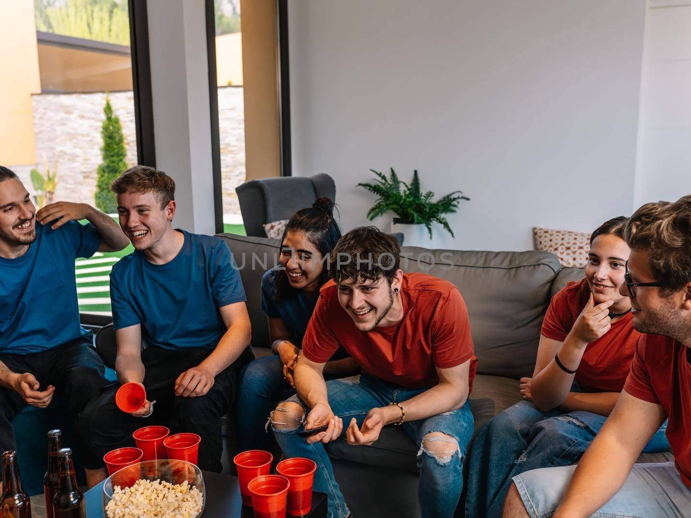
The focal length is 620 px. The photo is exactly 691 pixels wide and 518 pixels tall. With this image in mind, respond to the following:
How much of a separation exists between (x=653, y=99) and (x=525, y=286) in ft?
8.61

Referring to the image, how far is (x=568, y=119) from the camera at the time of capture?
4.36m

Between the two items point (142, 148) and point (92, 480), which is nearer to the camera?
point (92, 480)

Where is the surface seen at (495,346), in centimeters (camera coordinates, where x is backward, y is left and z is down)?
(-233, -56, 33)

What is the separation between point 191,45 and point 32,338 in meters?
1.85

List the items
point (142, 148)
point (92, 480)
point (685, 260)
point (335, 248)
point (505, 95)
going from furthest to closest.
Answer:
1. point (505, 95)
2. point (142, 148)
3. point (92, 480)
4. point (335, 248)
5. point (685, 260)

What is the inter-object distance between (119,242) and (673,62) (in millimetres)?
3668

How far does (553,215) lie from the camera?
14.8ft

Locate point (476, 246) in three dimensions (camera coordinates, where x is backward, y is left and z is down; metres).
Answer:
(-4.78, -1.00, -0.10)

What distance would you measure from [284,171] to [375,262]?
3.46 metres

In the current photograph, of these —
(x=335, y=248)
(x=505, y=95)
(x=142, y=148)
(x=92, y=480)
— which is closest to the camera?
(x=335, y=248)

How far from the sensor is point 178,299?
2239 millimetres

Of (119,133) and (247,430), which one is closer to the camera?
(247,430)

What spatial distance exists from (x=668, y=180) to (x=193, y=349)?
3495 millimetres

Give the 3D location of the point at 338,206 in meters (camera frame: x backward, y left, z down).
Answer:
(-5.12, 0.06, -0.43)

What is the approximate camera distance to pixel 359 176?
5017 millimetres

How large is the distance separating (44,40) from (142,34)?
1.94ft

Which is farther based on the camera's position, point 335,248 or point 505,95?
point 505,95

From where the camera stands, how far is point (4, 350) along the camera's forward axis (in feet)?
7.43

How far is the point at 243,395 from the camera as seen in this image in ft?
7.22

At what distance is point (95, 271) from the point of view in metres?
3.84

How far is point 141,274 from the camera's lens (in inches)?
88.0

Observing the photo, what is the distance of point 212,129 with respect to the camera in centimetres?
362
